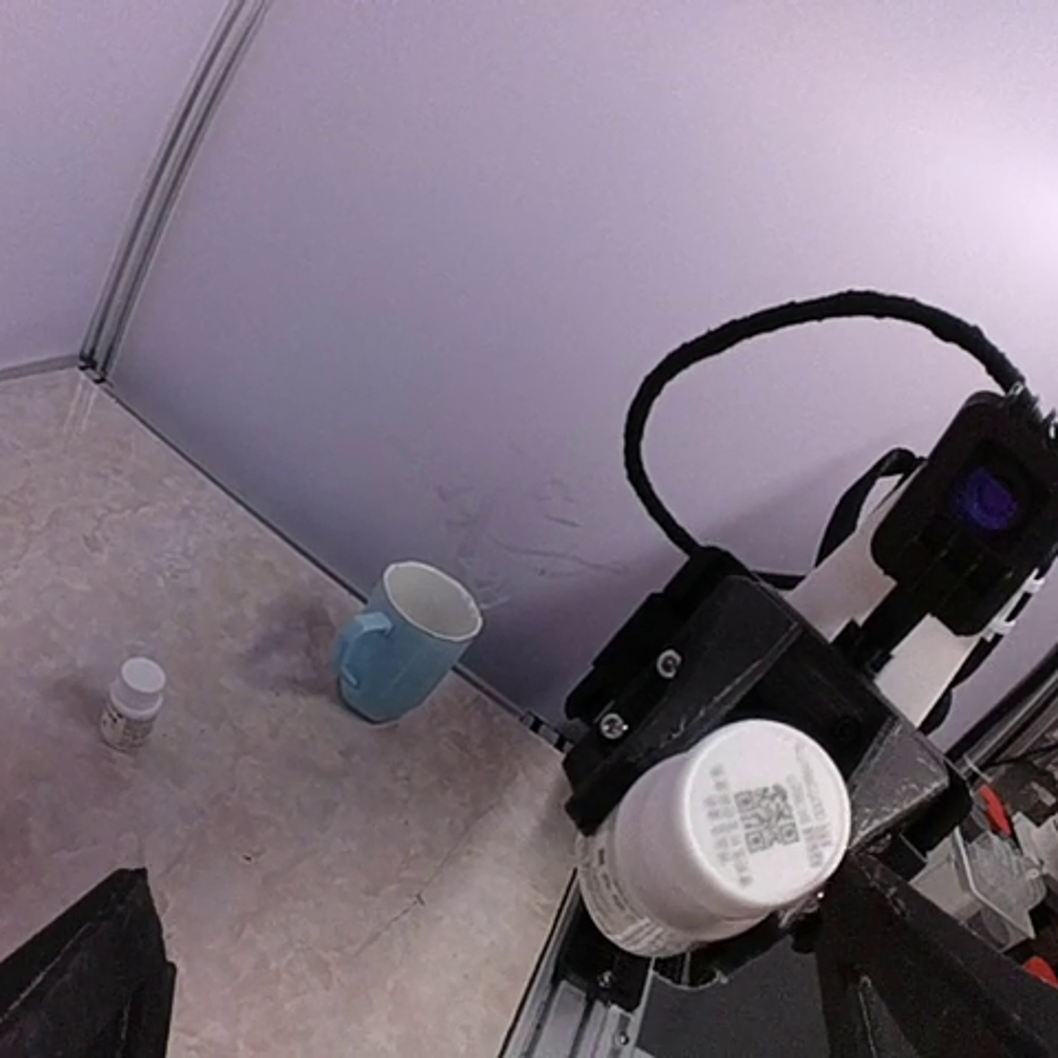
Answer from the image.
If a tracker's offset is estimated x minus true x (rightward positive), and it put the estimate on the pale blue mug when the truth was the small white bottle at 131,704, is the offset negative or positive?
Positive
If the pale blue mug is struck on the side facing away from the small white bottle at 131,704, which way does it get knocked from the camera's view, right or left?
Left
